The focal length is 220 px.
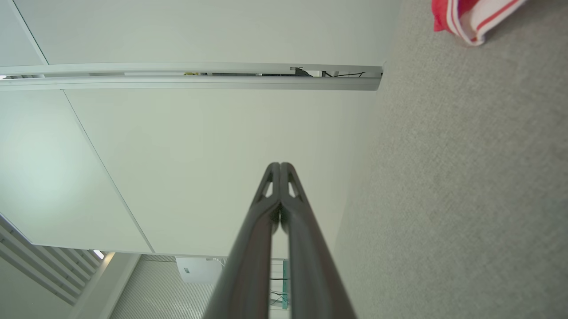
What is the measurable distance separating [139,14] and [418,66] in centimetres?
69.3

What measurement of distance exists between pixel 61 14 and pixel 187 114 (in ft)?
1.412

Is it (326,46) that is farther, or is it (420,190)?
(326,46)

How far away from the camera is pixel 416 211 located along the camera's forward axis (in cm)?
22.1

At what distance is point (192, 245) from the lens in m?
1.291

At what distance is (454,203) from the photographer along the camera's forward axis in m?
0.170

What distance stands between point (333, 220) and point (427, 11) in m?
0.957

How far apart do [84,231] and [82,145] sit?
2.584 ft

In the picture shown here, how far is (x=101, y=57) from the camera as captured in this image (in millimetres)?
647

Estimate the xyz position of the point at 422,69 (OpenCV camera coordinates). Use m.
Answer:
(0.144, -0.089, 0.221)

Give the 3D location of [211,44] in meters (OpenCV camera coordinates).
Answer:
(-0.202, -0.315, 0.609)

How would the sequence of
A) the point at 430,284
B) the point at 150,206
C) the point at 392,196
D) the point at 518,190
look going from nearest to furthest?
the point at 518,190
the point at 430,284
the point at 392,196
the point at 150,206

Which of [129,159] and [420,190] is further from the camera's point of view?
[129,159]

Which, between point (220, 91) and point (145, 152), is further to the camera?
point (145, 152)

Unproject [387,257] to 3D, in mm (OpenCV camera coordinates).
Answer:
(137, 135, 283)

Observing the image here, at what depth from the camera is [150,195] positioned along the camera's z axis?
3.395ft

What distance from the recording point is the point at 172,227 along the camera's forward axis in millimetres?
1189

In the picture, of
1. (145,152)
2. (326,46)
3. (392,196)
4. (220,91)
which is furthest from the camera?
(145,152)

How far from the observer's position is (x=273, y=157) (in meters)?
0.834

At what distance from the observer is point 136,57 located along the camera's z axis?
0.643 meters

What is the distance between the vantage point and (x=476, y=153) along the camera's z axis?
15.1 cm

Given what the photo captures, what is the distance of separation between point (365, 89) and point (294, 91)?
215mm

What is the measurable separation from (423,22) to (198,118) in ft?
2.281
